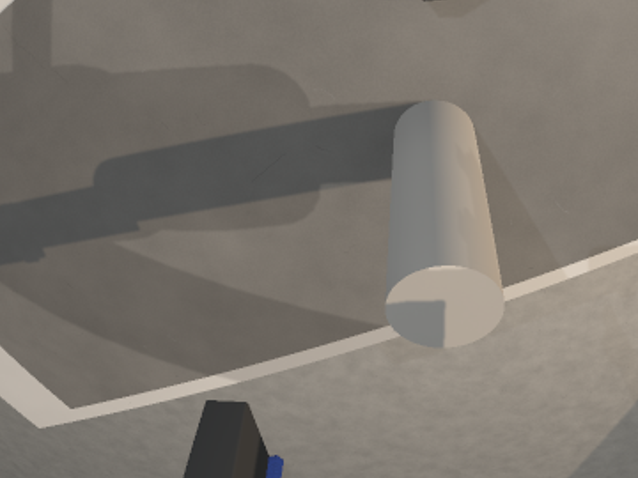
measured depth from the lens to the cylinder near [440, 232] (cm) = 13.7
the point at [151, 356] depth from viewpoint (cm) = 30.7
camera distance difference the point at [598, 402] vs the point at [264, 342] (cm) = 142.8
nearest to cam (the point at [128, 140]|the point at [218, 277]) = point at [128, 140]
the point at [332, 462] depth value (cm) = 209.1
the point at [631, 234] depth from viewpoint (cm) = 21.7
